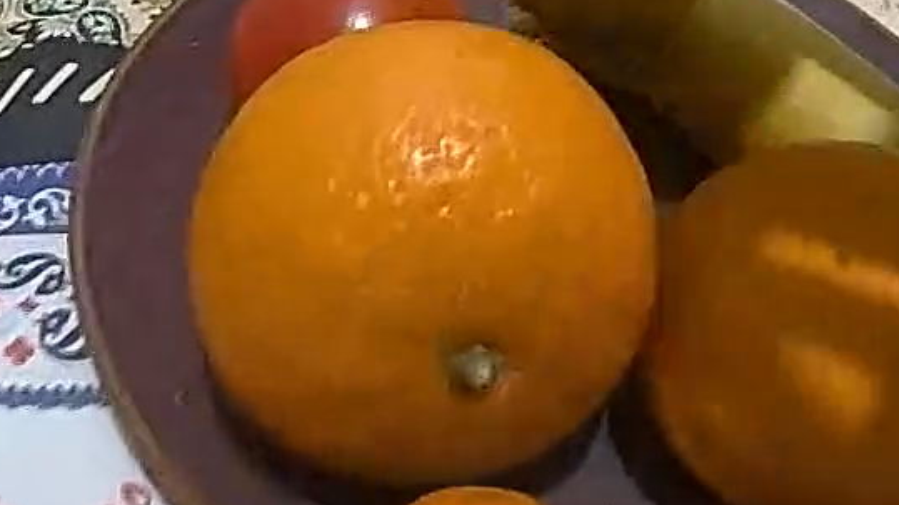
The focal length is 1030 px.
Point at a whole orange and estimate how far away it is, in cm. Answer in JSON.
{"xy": [424, 249], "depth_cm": 12.5}
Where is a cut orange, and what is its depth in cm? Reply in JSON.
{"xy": [833, 332], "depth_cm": 14.2}
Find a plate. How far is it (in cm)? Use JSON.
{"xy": [149, 299], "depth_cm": 16.4}
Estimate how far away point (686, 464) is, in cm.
15.8
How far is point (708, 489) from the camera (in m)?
0.158
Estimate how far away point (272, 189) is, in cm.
12.7
